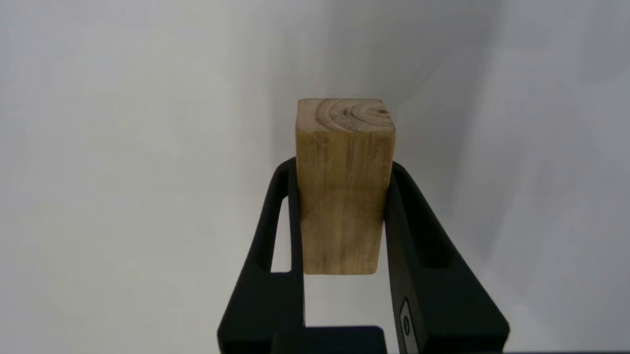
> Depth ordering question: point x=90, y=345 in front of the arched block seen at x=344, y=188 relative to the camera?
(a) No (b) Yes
a
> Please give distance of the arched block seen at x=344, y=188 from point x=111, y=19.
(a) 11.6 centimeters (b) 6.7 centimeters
a
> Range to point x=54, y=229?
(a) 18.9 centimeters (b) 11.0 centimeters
a
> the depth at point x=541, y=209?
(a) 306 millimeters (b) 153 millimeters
b
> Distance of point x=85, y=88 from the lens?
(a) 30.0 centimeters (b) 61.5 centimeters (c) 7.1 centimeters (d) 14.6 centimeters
d
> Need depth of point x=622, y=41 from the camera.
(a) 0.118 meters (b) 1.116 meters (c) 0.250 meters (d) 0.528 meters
a
